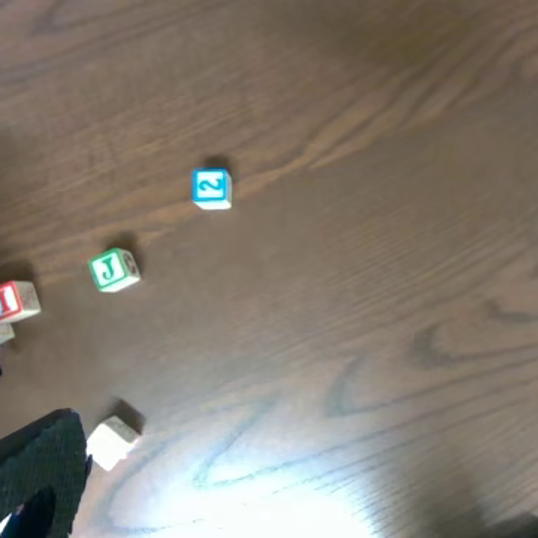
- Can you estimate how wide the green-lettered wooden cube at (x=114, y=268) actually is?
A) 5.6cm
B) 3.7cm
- B
